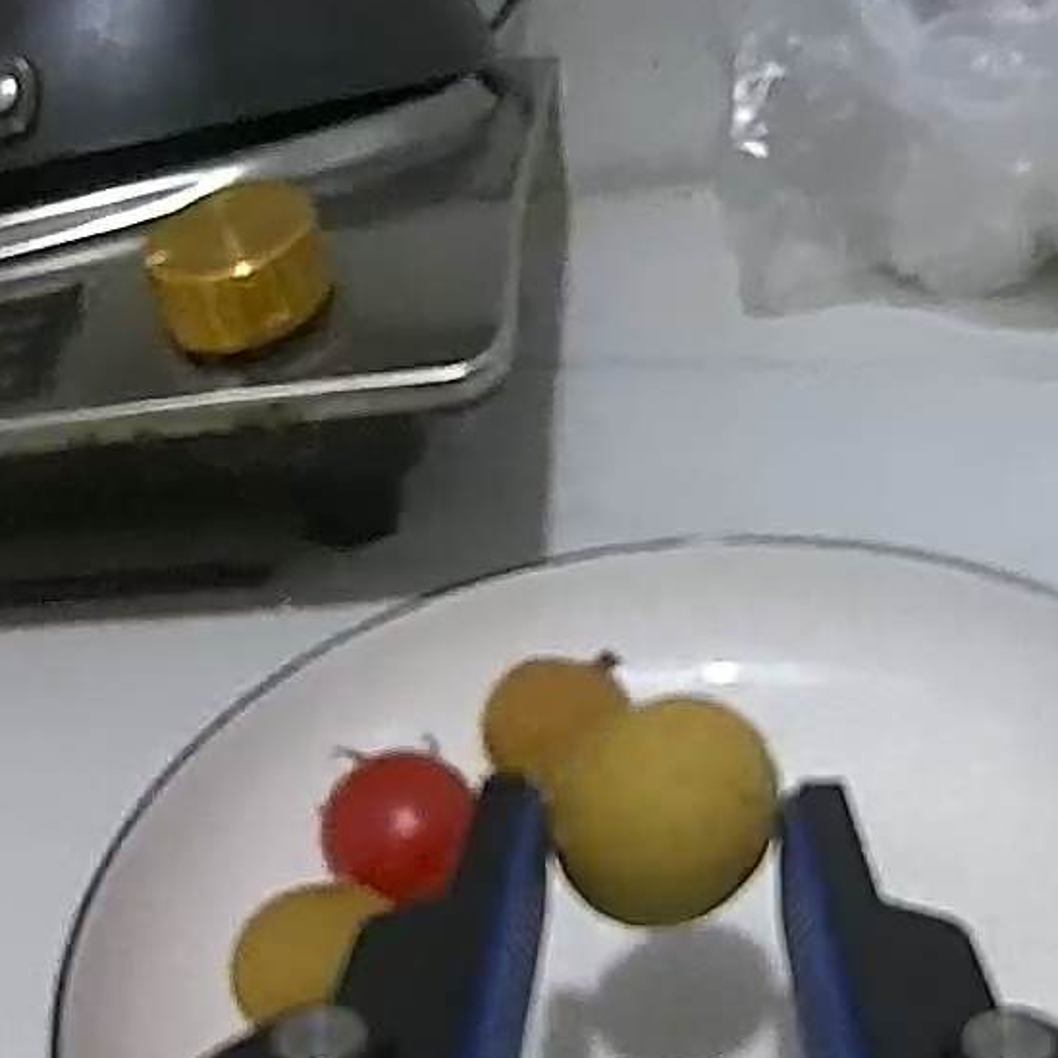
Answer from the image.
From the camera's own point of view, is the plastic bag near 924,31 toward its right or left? right
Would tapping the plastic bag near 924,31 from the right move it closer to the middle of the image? yes
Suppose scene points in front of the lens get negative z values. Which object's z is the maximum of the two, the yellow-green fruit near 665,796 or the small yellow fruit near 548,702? the yellow-green fruit
